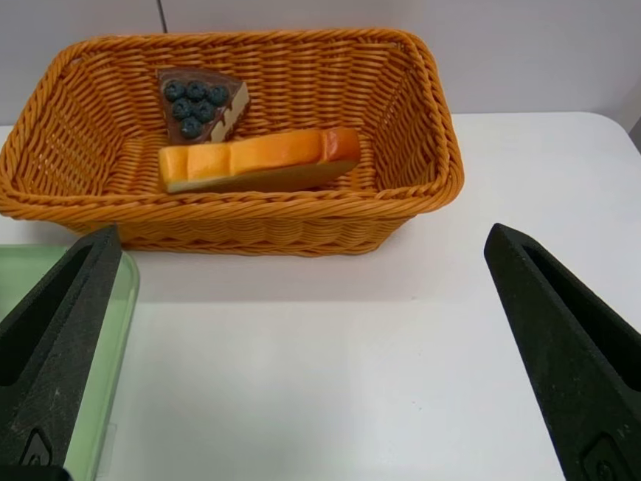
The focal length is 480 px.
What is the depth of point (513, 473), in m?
0.261
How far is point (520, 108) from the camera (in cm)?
44.9
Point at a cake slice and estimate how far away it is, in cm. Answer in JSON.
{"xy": [205, 96], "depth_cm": 36.4}
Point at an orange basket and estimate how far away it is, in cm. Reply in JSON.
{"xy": [346, 77], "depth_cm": 40.4}
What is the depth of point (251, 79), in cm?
41.0
